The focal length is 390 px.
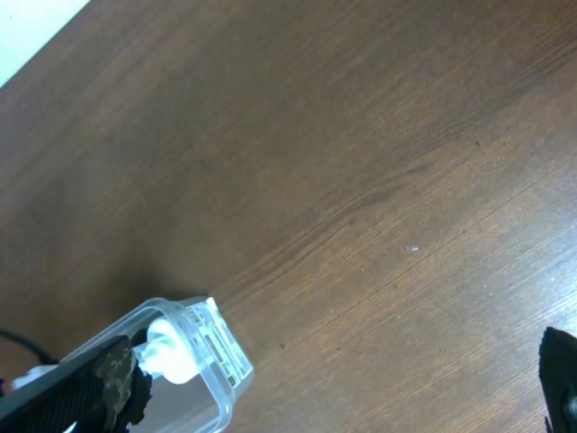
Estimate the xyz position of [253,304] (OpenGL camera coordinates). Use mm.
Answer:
(-38, -99, -441)

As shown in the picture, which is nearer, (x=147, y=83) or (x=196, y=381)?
(x=196, y=381)

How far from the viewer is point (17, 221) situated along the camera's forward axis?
0.531 meters

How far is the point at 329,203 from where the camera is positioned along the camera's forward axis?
0.419m

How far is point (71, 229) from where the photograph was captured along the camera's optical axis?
1.668 feet

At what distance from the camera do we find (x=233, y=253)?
0.448 meters

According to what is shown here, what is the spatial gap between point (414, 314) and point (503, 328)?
8.7 cm

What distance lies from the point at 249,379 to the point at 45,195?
34.8 cm

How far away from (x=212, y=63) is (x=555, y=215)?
40.5 centimetres

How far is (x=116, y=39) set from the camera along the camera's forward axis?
0.498m

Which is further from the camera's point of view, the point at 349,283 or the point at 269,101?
the point at 269,101

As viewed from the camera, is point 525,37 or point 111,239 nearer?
point 525,37

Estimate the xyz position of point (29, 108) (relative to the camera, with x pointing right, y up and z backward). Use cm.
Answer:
(-33.3, 13.9, -53.0)

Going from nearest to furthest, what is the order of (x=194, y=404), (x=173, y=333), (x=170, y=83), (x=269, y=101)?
(x=173, y=333)
(x=194, y=404)
(x=269, y=101)
(x=170, y=83)

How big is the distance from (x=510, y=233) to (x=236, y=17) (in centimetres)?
38.3

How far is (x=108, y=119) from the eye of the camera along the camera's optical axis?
49.7cm

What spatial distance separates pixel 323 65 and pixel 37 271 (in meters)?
0.437

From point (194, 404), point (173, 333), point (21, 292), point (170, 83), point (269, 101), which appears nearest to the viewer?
point (173, 333)

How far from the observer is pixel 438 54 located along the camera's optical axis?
392mm

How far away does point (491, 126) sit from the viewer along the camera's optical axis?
0.376m

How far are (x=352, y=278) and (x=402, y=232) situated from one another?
0.233 feet

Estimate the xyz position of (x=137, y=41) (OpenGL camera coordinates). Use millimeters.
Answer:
(-182, 213, -489)

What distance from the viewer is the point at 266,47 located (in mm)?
444
